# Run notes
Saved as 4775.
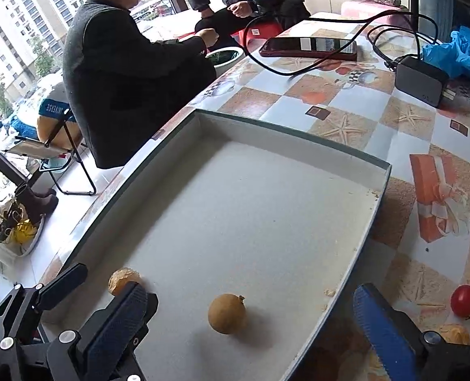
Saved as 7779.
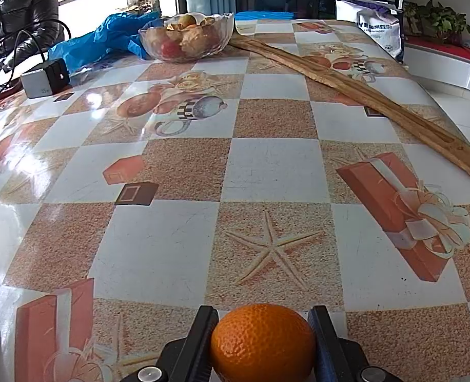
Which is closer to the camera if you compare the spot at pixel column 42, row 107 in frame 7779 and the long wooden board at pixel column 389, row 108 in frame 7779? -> The long wooden board at pixel column 389, row 108 in frame 7779 is the nearer one.
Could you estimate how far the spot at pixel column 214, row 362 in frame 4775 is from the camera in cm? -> Maybe 14.4 cm.
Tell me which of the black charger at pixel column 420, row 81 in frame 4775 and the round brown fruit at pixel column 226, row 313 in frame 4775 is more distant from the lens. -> The farther one is the black charger.
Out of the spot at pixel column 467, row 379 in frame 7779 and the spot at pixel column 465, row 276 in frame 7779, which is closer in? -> The spot at pixel column 467, row 379 in frame 7779, I think.
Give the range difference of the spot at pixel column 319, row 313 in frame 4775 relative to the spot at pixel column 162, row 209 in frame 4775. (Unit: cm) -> Close to -9.2 cm.
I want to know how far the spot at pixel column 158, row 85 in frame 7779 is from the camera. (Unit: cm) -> 32.0 cm from the camera.
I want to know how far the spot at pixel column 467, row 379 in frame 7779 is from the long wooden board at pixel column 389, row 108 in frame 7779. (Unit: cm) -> It's about 20.9 cm.
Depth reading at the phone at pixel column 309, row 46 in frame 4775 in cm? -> That's 35.4 cm.
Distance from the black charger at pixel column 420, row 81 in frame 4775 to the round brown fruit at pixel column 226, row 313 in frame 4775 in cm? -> Close to 31.9 cm.
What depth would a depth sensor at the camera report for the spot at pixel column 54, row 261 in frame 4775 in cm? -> Estimated at 24.3 cm.
